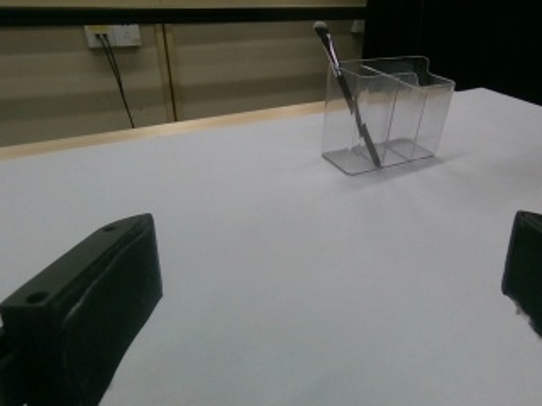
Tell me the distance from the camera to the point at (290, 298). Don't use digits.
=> twenty-three centimetres
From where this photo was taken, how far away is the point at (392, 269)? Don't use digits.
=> twenty-six centimetres
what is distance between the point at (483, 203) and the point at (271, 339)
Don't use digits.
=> twenty-five centimetres
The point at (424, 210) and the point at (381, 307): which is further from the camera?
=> the point at (424, 210)
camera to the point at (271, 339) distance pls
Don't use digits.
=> twenty-one centimetres
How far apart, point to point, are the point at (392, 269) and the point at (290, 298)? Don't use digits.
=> eight centimetres
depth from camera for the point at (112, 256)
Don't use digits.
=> seven centimetres
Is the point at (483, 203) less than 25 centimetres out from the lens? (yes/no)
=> no
